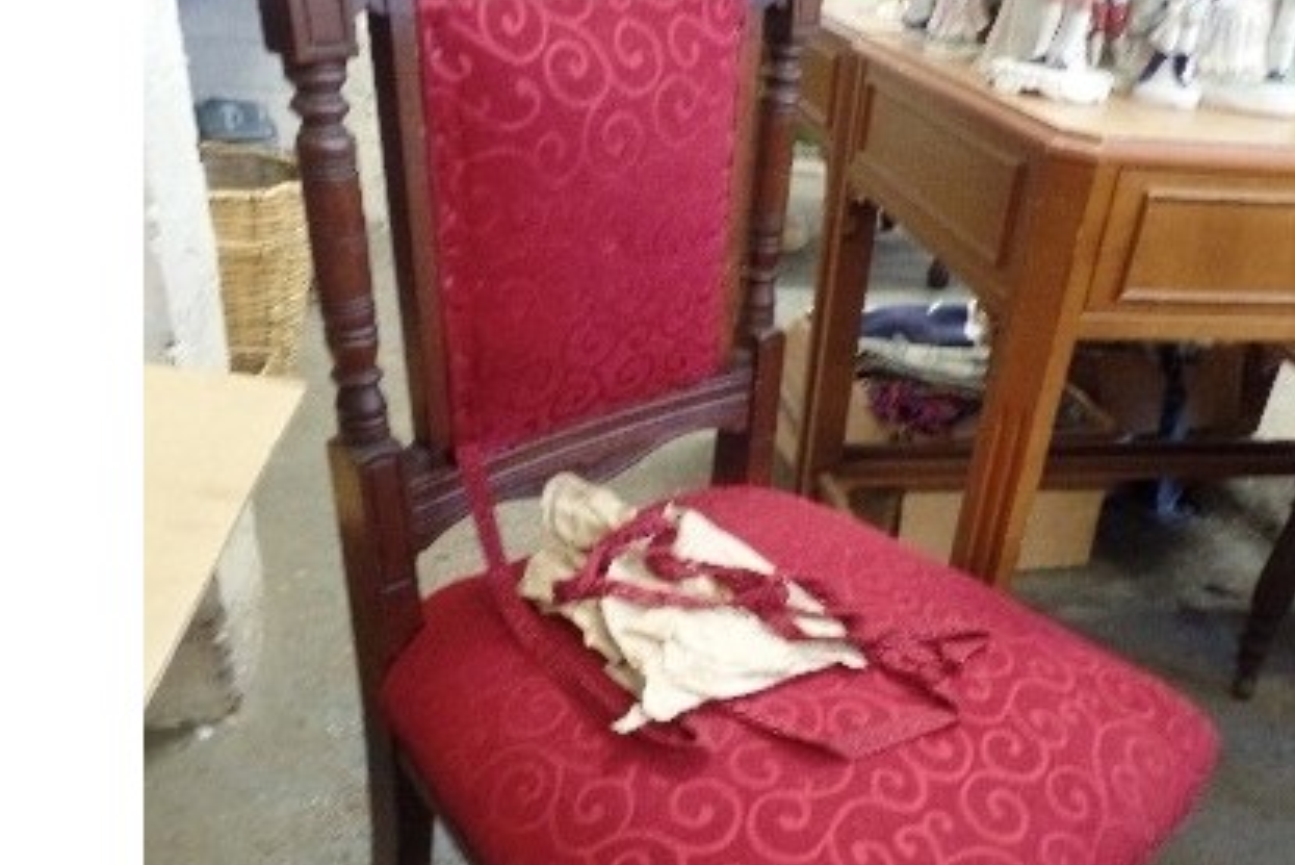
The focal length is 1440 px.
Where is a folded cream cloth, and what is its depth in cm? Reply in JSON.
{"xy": [656, 613], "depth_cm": 89.7}
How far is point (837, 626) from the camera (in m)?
0.922
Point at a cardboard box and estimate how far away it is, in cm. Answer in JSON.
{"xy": [934, 507], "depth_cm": 166.1}
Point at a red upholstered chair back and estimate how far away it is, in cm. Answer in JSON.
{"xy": [535, 132], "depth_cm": 87.5}
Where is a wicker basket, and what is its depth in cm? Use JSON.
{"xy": [260, 254], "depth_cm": 192.7}
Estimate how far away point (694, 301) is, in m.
1.015
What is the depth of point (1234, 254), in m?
1.083
